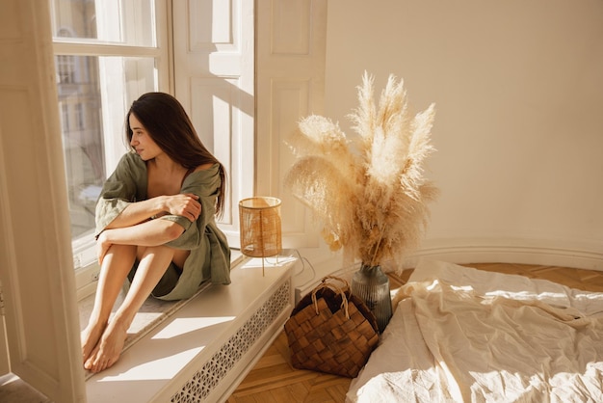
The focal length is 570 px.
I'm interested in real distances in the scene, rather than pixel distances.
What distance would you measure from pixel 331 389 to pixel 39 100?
159cm

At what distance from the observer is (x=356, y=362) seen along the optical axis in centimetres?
240

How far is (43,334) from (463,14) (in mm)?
2913

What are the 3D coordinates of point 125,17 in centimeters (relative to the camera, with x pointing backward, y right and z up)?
(-259, -80, 83)

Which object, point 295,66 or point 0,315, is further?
point 295,66

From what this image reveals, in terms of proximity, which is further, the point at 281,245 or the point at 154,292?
the point at 281,245

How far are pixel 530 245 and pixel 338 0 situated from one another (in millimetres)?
1970

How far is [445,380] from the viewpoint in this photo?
224cm

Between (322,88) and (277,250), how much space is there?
831mm

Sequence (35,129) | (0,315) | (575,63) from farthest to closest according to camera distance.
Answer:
(575,63), (0,315), (35,129)

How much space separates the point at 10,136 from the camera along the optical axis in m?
1.43

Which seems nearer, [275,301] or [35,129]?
[35,129]

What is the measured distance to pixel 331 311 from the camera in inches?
98.3

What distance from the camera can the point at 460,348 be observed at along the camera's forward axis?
8.02 ft

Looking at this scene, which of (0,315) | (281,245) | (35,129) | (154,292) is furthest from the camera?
(281,245)

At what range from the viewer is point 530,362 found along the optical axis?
94.2 inches

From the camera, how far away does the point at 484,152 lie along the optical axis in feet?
12.0

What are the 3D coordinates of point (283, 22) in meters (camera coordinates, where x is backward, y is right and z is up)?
(-2.72, -0.09, 0.85)

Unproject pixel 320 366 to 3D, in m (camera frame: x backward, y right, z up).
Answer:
(-2.42, 0.08, -0.70)

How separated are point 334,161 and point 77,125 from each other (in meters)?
1.11

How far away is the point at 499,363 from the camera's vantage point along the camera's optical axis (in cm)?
237

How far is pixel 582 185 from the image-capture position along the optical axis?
11.9ft

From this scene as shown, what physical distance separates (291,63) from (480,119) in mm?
1447
